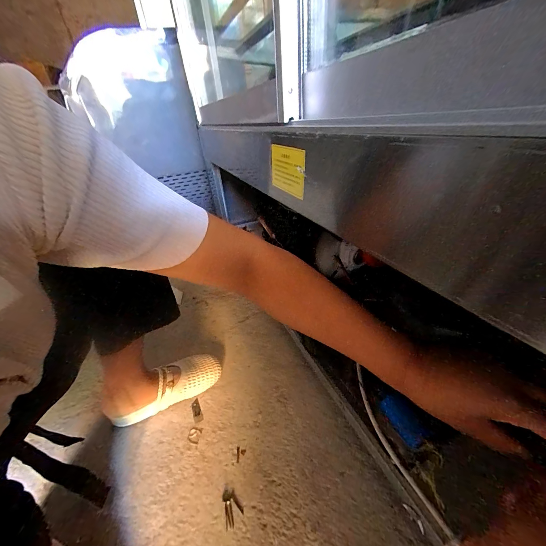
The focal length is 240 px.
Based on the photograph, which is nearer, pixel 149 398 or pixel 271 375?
pixel 149 398

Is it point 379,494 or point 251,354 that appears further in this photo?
point 251,354

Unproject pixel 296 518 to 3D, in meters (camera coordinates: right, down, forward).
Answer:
(0.039, 0.398, 0.388)

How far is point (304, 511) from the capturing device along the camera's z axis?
1.294 ft

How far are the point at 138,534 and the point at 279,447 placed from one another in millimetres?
259

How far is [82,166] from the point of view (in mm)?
151

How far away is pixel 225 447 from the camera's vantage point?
0.478 m

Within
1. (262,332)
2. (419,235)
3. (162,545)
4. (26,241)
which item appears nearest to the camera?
(26,241)

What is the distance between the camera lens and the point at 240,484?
0.430m

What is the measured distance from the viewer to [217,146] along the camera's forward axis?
0.666 metres

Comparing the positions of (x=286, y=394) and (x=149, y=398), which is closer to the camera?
(x=149, y=398)

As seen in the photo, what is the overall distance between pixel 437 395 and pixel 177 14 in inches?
41.12

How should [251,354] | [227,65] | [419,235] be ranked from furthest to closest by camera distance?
[227,65] > [251,354] > [419,235]

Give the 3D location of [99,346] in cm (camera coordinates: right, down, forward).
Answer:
(-31.2, 13.2, 43.0)

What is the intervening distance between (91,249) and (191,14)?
0.880m

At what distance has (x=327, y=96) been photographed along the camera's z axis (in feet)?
0.920

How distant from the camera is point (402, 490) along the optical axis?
1.066 feet

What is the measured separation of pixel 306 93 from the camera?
0.311 m

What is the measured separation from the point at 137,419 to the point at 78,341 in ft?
0.750

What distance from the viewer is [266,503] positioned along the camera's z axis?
0.406 meters

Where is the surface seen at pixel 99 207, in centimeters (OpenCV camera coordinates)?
(-12.1, -4.6, 16.7)

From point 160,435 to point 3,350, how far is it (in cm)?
44.6

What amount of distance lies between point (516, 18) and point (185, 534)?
68.0cm
